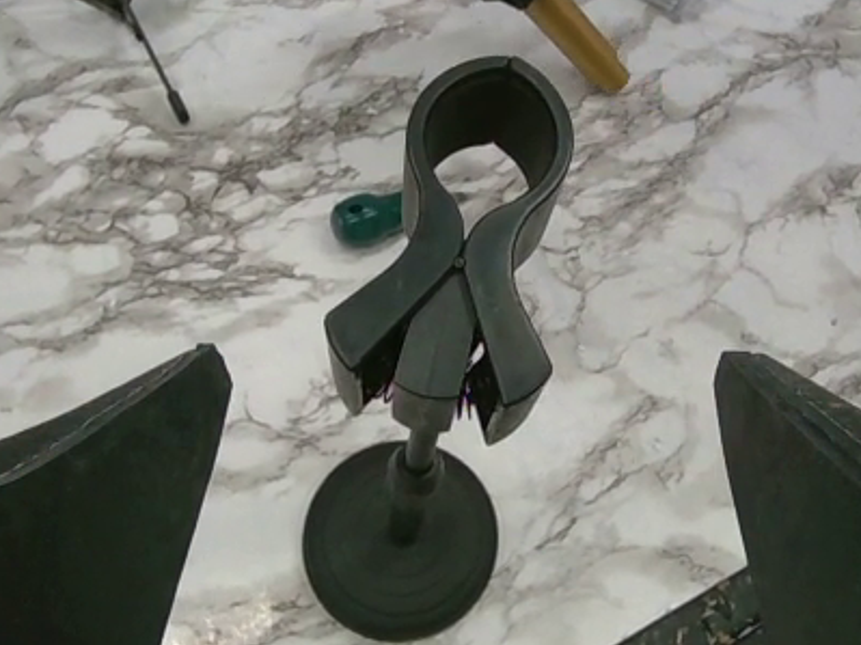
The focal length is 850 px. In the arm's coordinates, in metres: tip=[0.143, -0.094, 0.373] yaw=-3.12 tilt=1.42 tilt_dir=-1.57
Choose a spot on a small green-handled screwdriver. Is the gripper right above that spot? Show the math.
Small green-handled screwdriver: pixel (365, 218)
Spot straight below the gripper: (399, 639)
Gap right in the image ≈ -0.039 m
Gap up in the image ≈ 0.248 m
Image right, in the arm's axes = (cos(yaw), sin(yaw)) = (cos(-3.12), sin(-3.12)) = (-1.000, -0.022)
Image up, in the arm's axes = (-sin(yaw), cos(yaw)) = (0.022, -1.000)
Move = gap right × image right + gap up × image up = -0.039 × (-1.000, -0.022) + 0.248 × (0.022, -1.000) = (0.044, -0.247) m
Goal = tip + move = (0.143, -0.094) + (0.044, -0.247) = (0.187, -0.341) m
Distance to move = √(0.044² + (-0.247)²) = 0.251 m
Lined up (within 0.02 m)? 0.251 ≥ 0.02, so no
